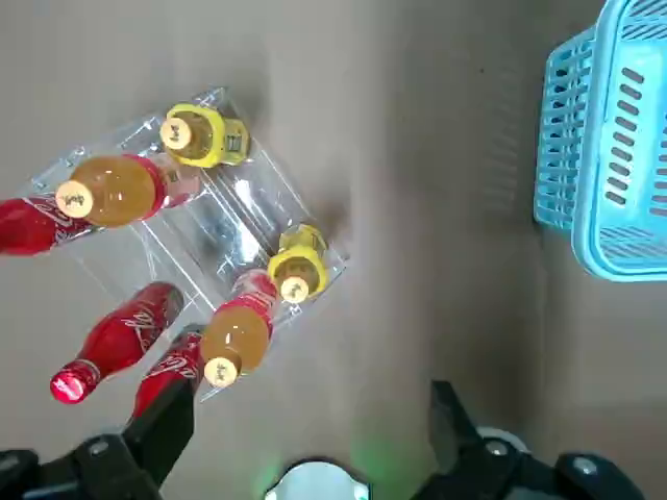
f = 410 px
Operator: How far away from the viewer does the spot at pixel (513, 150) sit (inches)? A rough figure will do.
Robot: 24 in
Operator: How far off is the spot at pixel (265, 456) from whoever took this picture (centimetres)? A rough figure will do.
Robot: 72 cm
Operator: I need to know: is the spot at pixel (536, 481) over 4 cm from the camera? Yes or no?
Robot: yes
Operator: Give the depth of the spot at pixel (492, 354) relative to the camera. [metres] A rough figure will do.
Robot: 0.68 m
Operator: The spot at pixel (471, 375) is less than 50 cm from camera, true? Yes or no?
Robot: no
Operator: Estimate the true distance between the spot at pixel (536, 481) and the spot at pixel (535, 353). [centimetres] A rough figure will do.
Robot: 67 cm
